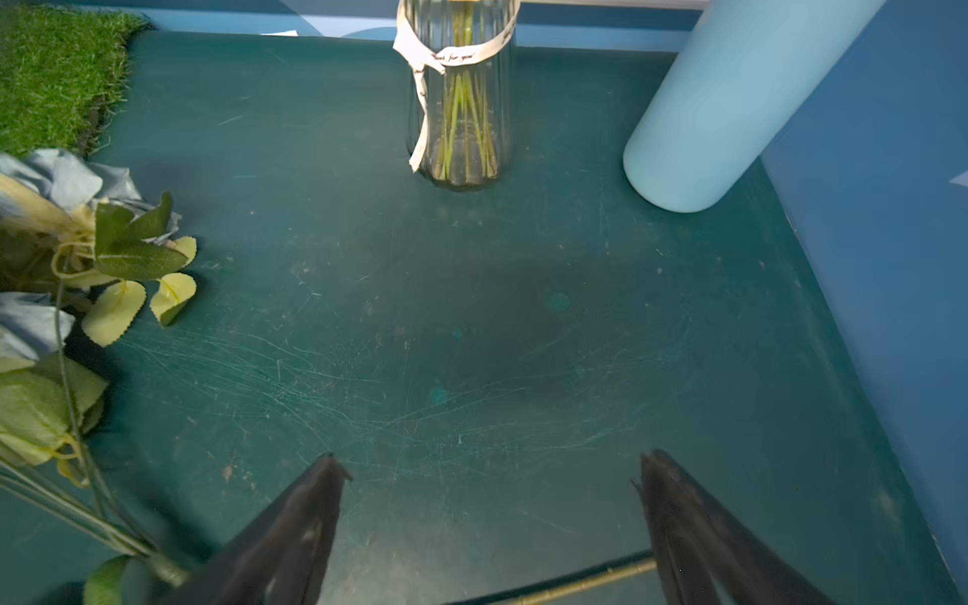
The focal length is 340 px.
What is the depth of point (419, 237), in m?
0.310
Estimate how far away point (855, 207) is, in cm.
29.9
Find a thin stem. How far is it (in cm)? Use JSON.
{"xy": [595, 582], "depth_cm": 21.1}
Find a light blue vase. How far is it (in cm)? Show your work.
Position in the image: (722, 105)
Edges: (689, 37), (789, 119)
Size in pixels = √((789 - 689)² + (119 - 37)²) = 129 px
Physical size ≈ 9.2 cm
Depth = focal length · physical size / size in pixels = 340 · 9.2 / 129 = 24.2 cm
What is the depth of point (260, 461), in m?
0.228
